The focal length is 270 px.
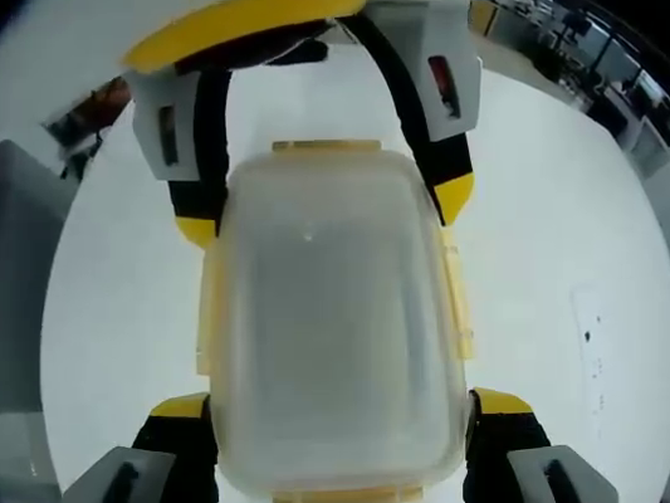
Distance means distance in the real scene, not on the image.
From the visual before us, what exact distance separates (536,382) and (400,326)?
0.156 metres

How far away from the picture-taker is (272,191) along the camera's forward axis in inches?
6.03

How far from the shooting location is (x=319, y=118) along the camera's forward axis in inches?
10.39

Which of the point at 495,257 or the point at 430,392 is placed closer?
the point at 430,392

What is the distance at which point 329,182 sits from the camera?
158 millimetres

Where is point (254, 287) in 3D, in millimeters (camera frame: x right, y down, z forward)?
(-43, 19, 138)

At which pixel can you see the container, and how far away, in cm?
[328, 317], 13.7 cm

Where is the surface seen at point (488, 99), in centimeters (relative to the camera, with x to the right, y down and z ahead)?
(24.2, -24.7, 32.5)

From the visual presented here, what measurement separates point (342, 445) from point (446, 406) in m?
0.056

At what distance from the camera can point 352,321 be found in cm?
13.6

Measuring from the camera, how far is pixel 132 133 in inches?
10.31

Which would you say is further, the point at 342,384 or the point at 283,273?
the point at 283,273

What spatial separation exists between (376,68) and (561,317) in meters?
0.396

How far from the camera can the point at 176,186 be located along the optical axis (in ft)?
0.308

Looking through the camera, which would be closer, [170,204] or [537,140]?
[170,204]

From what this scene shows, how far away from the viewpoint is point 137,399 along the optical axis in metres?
0.140

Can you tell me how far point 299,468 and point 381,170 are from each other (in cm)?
17.3

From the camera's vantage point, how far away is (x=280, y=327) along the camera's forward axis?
13.3cm
